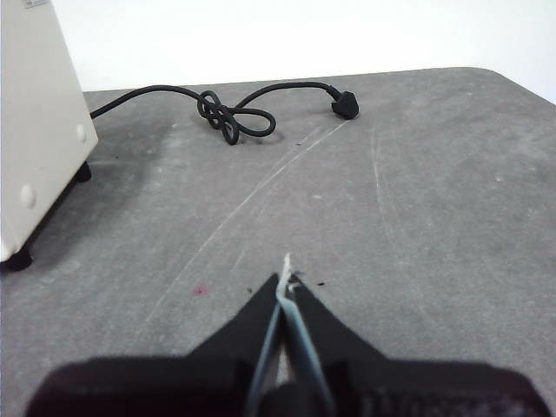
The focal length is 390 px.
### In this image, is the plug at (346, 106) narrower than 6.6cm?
Yes.

